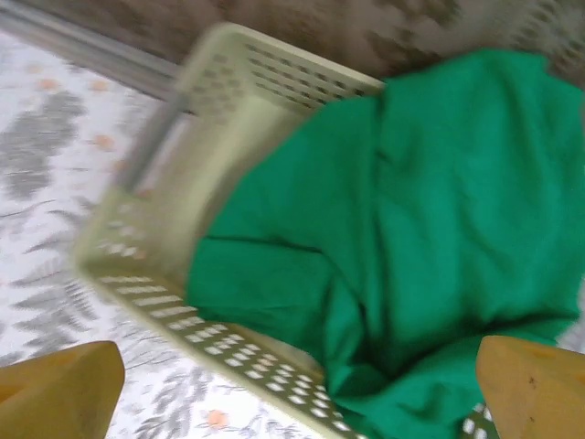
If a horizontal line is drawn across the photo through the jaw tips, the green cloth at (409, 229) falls above it.
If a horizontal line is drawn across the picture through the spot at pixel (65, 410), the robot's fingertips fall above it.
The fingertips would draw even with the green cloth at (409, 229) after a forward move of 104 millimetres.
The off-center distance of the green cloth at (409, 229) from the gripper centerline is 62 millimetres to the right.
